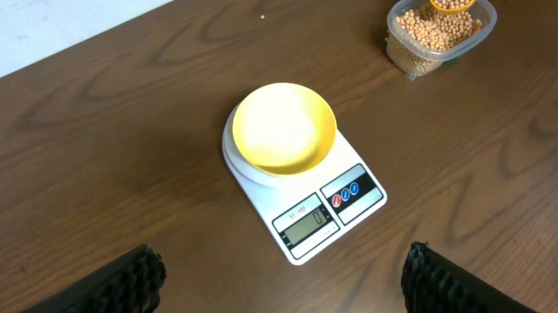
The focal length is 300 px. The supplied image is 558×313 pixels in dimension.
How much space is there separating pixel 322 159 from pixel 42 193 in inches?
14.32

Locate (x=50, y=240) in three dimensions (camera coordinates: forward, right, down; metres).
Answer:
(0.369, -0.279, 0.103)

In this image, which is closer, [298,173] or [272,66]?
[298,173]

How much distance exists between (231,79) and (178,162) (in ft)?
0.499

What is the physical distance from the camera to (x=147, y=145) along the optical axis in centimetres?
42.3

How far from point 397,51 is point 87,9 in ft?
1.569

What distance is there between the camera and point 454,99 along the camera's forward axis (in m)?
0.467

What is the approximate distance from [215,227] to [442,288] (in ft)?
1.087

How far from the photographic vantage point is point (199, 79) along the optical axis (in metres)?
0.468

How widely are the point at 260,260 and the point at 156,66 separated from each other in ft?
1.104

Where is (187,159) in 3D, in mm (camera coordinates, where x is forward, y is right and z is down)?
(416, -126, 4)

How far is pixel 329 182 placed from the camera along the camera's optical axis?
38.6 centimetres

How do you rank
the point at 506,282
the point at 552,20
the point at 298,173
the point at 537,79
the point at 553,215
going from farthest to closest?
the point at 552,20 > the point at 537,79 > the point at 553,215 > the point at 506,282 > the point at 298,173

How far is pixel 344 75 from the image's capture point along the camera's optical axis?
0.479 meters

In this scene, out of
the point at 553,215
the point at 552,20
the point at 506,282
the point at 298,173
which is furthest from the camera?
the point at 552,20

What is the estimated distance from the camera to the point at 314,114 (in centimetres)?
37.6

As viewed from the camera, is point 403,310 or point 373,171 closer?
point 403,310

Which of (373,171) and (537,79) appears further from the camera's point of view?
(537,79)

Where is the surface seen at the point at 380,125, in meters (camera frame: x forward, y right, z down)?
(0.444, 0.151, -0.047)

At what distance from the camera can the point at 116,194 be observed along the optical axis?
0.394m

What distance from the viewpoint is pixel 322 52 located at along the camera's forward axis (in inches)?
19.53

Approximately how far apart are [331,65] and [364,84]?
6.3 cm

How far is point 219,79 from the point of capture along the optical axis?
0.469 meters
